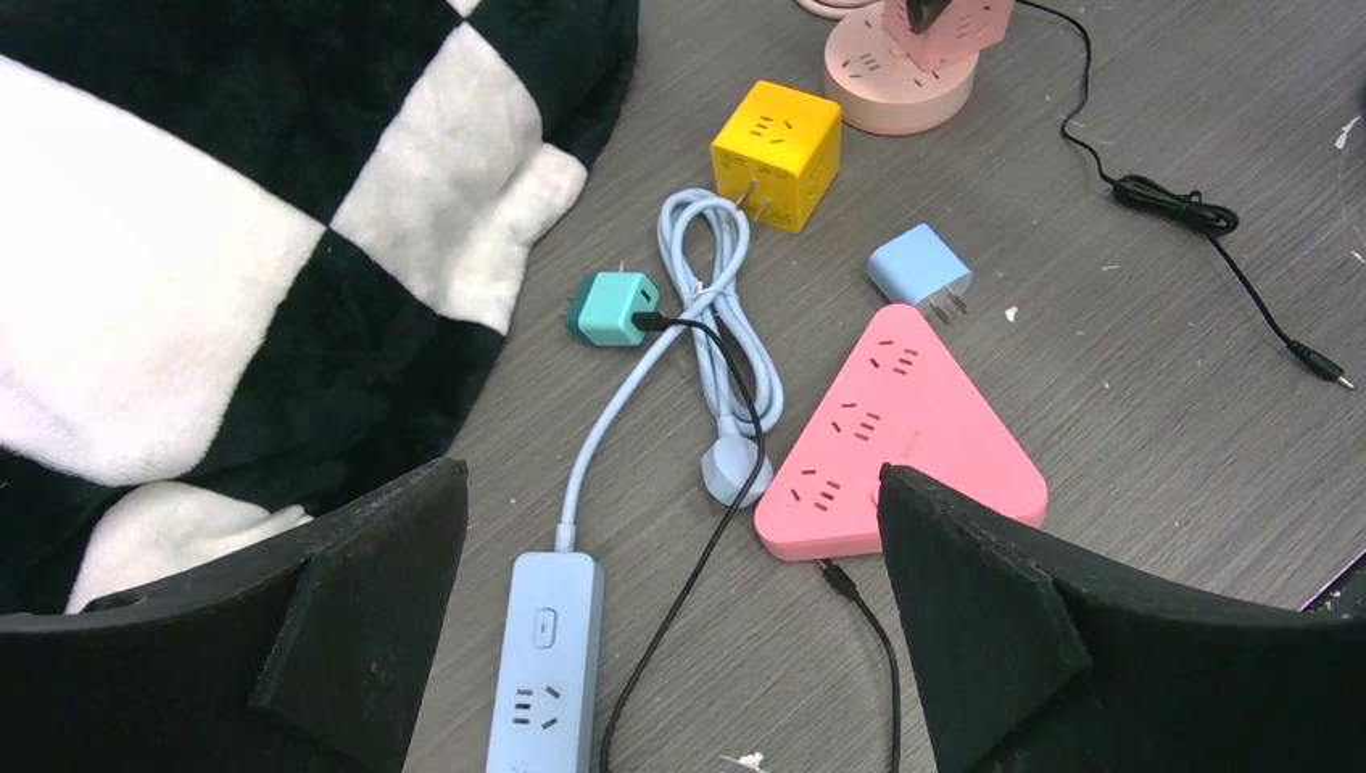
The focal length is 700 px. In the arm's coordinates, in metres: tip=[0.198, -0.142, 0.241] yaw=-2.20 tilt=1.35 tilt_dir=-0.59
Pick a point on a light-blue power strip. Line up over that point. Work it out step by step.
Light-blue power strip: pixel (538, 667)
Where the gripper would land: (755, 628)
Error right in the picture ~ -0.103 m
Error up in the picture ~ -0.020 m
Picture right, in the arm's axes = (cos(yaw), sin(yaw)) = (cos(-2.20), sin(-2.20)) = (-0.589, -0.808)
Picture up, in the arm's axes = (-sin(yaw), cos(yaw)) = (0.808, -0.589)
Move = error right * picture right + error up * picture up = -0.103 * (-0.589, -0.808) + (-0.020) * (0.808, -0.589) = (0.045, 0.095) m
Goal = tip + move = (0.198, -0.142) + (0.045, 0.095) = (0.243, -0.047) m
Distance to move = sqrt(0.045**2 + 0.095**2) = 0.105 m
Lined up already (within 0.02 m)? 0.105 >= 0.02, so no
